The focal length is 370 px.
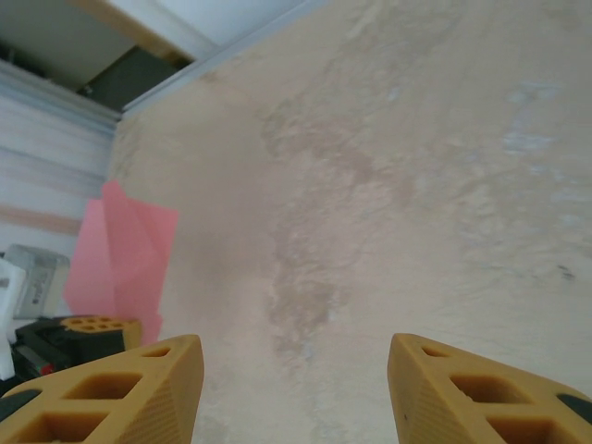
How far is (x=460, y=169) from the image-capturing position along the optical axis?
0.29 meters

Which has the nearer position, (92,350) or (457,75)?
(92,350)

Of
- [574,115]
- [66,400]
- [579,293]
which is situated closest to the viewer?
[66,400]

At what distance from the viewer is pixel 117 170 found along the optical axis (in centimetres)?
71.9

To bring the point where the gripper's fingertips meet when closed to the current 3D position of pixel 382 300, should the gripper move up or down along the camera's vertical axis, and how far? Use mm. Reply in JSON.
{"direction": "down", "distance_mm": 34}

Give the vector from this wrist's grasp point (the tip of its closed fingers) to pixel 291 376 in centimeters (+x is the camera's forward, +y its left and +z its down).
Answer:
(25.4, 0.3, 11.6)

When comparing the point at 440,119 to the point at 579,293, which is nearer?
the point at 579,293

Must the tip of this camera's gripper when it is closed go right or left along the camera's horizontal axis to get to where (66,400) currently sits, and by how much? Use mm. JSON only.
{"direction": "left", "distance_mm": 39}

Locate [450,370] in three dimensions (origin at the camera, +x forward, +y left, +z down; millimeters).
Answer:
(71, -31, 30)

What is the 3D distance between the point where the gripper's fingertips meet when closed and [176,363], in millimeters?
31

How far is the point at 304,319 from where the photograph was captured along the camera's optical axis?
0.35 metres

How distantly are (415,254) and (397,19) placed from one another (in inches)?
9.35

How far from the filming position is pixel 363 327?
0.31 m

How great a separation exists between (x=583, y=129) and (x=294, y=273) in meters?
0.26

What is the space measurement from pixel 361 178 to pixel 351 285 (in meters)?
0.10

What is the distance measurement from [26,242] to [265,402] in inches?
22.37

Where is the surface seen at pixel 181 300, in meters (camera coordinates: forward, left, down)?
(0.486, 0.150, 0.107)

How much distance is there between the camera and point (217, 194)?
487 mm

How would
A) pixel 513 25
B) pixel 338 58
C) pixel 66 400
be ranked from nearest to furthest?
pixel 66 400, pixel 513 25, pixel 338 58

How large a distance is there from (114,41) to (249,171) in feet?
10.68

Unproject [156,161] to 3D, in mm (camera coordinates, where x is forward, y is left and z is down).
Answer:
(621, 234, -100)

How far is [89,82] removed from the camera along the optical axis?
3.50 metres

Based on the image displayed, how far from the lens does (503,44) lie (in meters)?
0.29

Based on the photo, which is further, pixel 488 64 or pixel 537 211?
pixel 488 64

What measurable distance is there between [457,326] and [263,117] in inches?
12.87

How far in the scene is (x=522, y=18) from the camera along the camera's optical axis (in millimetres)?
285

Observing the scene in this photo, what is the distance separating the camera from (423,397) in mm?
71
